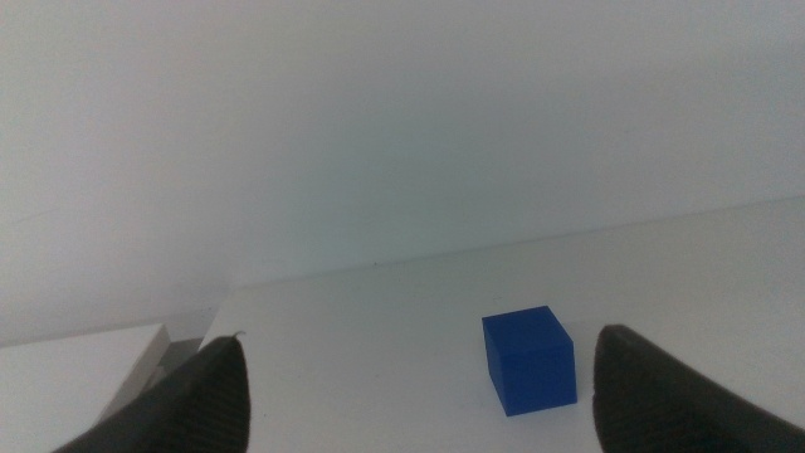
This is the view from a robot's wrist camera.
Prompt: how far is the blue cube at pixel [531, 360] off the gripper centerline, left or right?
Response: Right: 81 mm

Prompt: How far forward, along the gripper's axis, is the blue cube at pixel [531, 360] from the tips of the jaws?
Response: 219 mm

